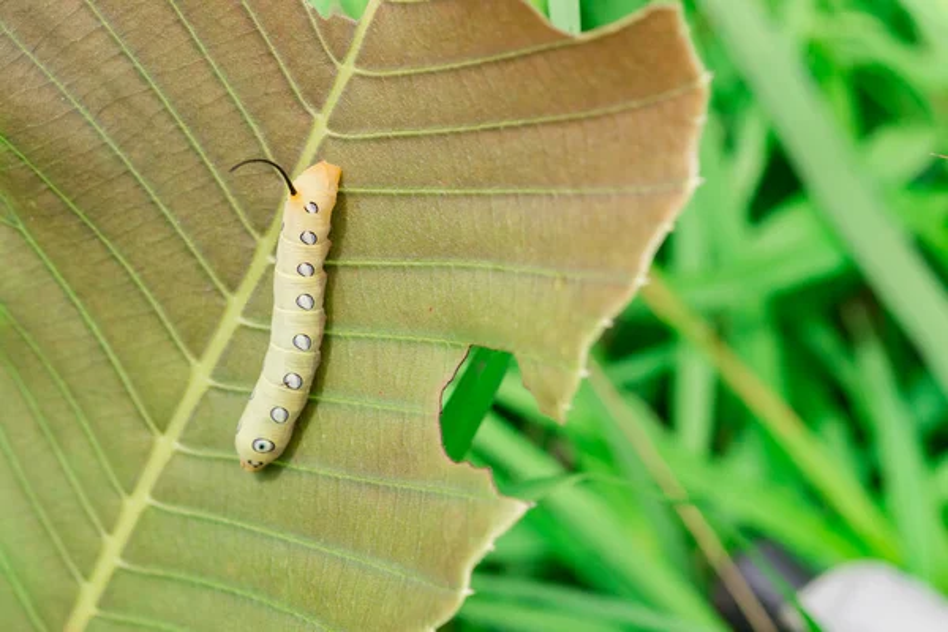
> How wide is the caterpillar body segment from the gripper's point of view, in cm?
1.1 cm
> camera to the caterpillar body segment distance pls
[a] 14.9 cm [b] 51.4 cm [c] 27.7 cm [d] 8.0 cm
c
> How long do you think the caterpillar body segment is?
[a] 3.8 cm [b] 2.2 cm [c] 6.5 cm [d] 11.2 cm
c
